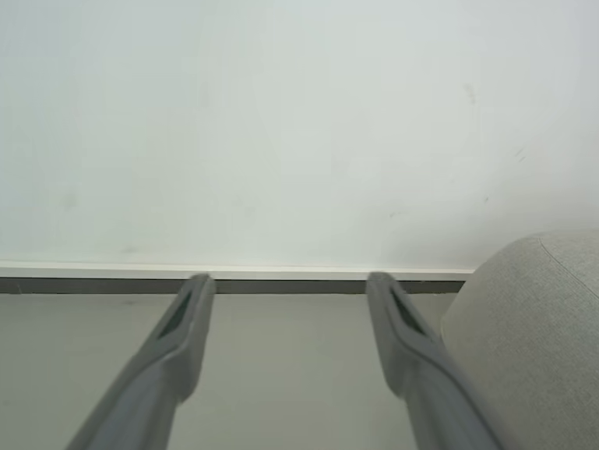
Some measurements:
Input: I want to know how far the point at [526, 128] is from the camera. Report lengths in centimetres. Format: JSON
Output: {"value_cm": 71.6}
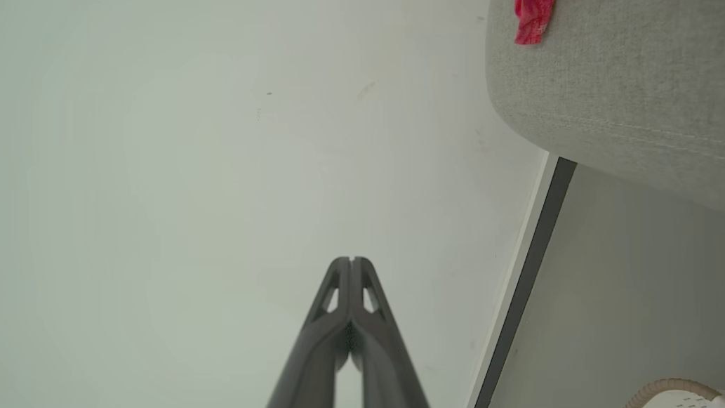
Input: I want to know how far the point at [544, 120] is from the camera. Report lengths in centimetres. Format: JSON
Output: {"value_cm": 29.3}
